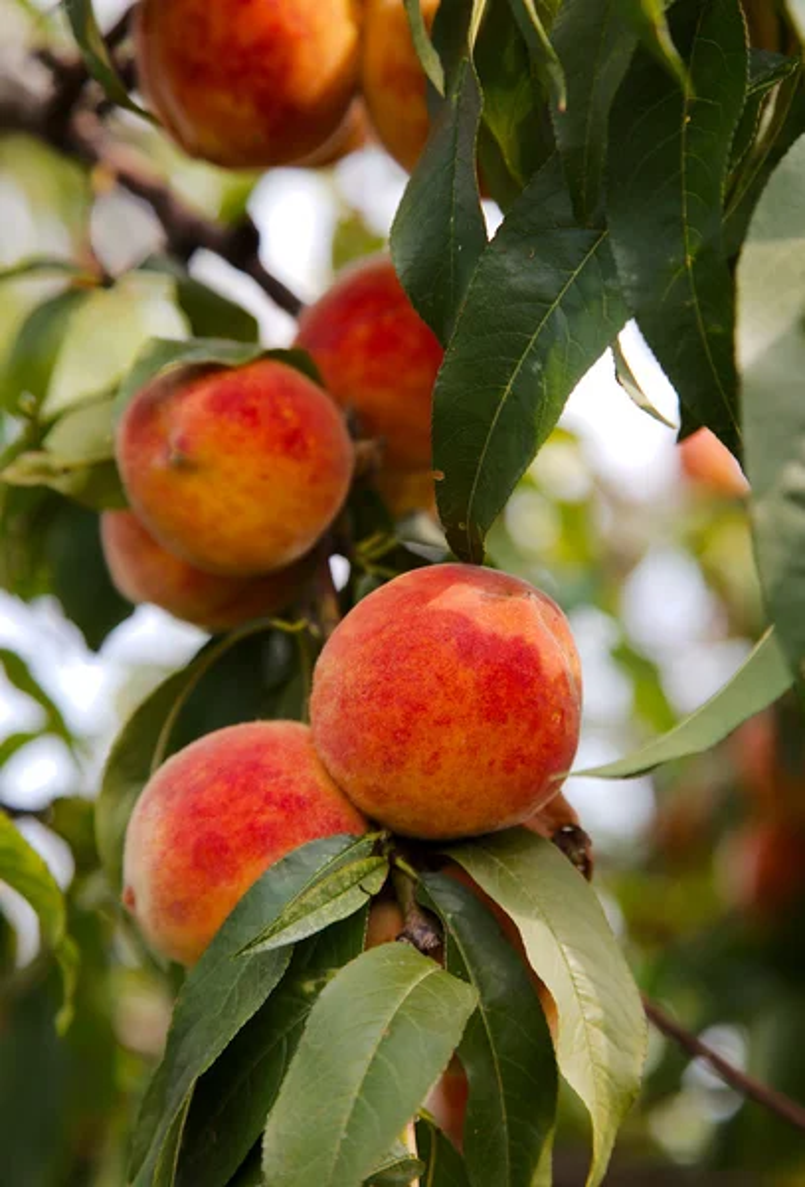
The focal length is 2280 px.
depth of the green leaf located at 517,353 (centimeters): 56.8
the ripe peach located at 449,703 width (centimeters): 7.0
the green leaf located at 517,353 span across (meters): 0.032
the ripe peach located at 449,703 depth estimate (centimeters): 56.7
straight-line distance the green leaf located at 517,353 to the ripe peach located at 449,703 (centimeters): 8.9
